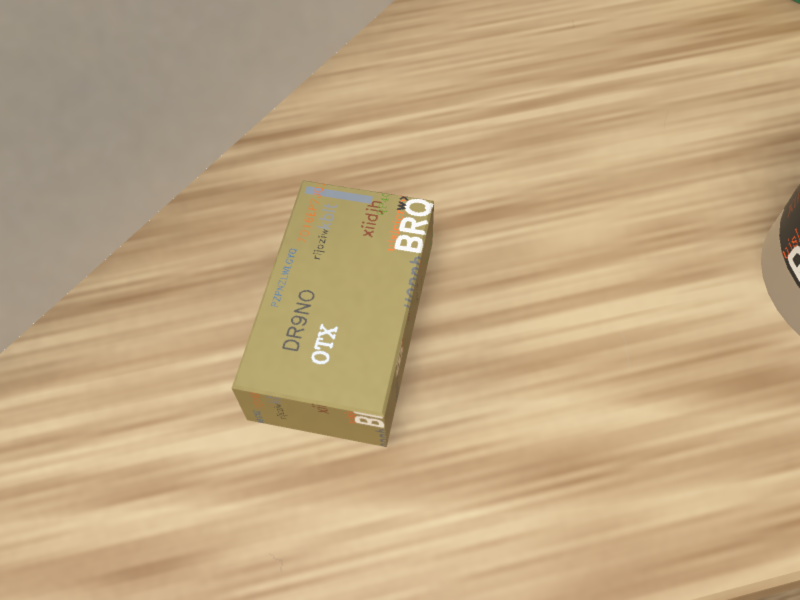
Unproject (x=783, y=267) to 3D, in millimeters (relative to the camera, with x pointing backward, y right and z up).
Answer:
(-239, 116, 10)

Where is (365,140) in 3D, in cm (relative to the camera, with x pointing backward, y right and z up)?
(-28.3, -1.2, 5.7)

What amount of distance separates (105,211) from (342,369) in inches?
3.81

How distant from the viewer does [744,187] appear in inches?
10.65

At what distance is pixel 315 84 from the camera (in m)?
0.298

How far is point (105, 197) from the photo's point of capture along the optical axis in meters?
0.244

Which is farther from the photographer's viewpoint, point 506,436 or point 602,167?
point 602,167

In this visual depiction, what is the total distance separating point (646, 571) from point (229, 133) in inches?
7.62

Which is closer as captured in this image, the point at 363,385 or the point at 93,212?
the point at 363,385

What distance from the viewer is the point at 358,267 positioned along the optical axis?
0.746 ft

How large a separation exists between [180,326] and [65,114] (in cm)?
7.0

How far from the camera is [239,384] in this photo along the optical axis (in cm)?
20.9

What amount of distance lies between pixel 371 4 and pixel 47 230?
0.504 ft

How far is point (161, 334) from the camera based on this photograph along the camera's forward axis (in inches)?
9.64

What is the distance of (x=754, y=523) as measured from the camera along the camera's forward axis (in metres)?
0.213

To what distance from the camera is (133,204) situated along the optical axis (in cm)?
25.6

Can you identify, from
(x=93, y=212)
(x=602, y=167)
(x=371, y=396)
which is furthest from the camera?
(x=602, y=167)

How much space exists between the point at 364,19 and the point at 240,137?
7.2 cm

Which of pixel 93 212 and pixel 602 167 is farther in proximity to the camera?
pixel 602 167

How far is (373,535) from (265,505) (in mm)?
31

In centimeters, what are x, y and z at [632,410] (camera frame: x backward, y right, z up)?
(-23.0, 6.8, -3.2)

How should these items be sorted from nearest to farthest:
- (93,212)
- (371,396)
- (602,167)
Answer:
(371,396) → (93,212) → (602,167)

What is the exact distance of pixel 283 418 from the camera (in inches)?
8.72
